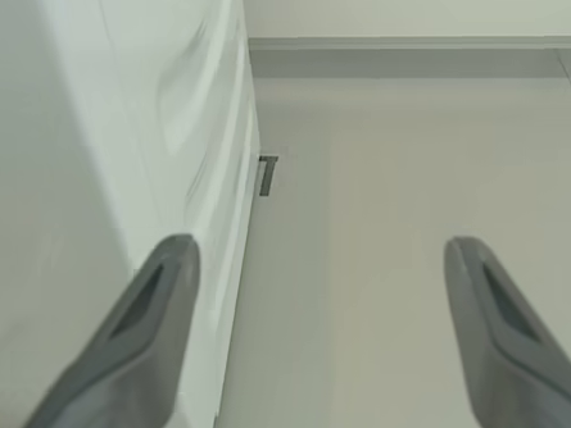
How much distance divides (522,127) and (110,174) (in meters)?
0.649

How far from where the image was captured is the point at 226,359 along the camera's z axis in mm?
567

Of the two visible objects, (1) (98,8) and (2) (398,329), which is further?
(2) (398,329)

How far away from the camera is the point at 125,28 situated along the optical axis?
0.303m

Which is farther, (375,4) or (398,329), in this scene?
(375,4)

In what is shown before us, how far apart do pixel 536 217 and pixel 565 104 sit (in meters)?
0.236

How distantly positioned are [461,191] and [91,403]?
68.6 cm

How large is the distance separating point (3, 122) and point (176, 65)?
5.96 inches

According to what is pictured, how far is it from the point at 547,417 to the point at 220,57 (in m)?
0.486

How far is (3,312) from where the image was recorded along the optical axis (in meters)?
0.350

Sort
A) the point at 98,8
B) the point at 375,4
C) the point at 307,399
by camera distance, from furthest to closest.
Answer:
1. the point at 375,4
2. the point at 307,399
3. the point at 98,8

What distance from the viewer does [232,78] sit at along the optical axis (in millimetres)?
594

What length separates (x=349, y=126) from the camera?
823mm

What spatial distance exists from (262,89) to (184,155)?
510mm

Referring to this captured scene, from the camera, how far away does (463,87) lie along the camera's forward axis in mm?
875

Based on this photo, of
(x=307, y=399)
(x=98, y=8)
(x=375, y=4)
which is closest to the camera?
(x=98, y=8)

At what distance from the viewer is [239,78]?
62.2 centimetres

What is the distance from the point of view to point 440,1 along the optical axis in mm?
807

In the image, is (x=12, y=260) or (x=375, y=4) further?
(x=375, y=4)

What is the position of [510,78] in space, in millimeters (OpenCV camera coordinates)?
(318, -192, 890)

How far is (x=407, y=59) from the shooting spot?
3.082 feet

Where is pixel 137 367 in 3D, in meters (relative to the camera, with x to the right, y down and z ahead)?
(-0.018, 0.018, 0.077)

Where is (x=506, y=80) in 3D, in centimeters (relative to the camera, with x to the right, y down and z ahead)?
(31.0, -18.9, 88.5)
